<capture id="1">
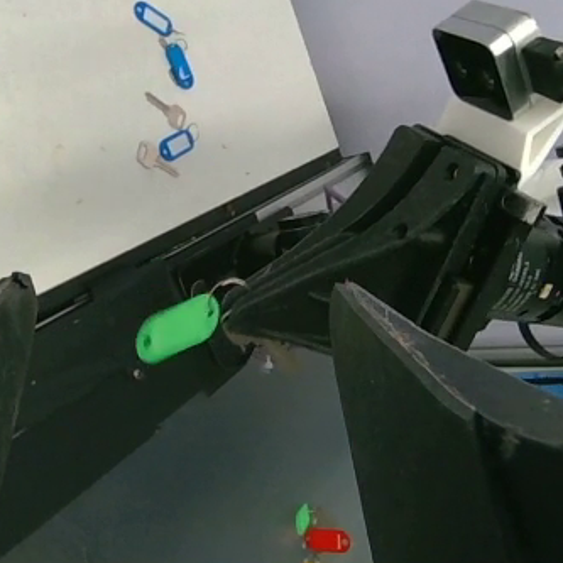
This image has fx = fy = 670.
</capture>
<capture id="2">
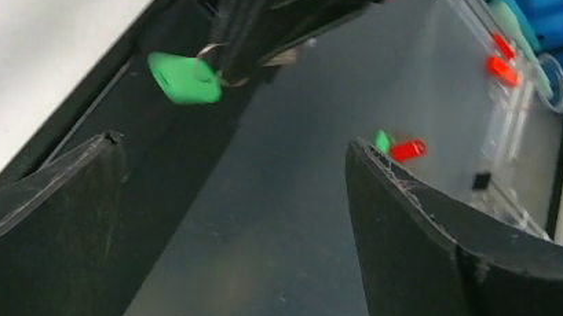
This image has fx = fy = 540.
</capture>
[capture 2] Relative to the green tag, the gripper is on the right.
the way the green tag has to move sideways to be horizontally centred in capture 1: right.
